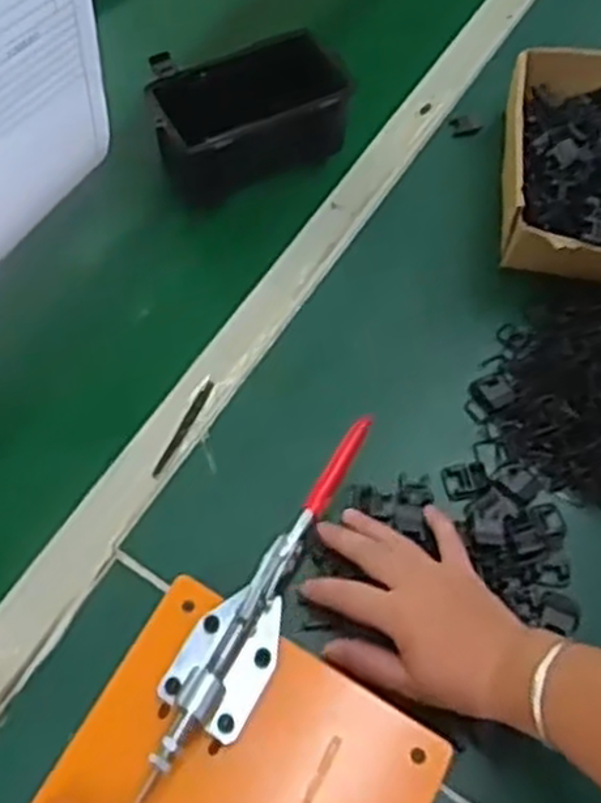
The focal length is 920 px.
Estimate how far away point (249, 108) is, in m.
0.825
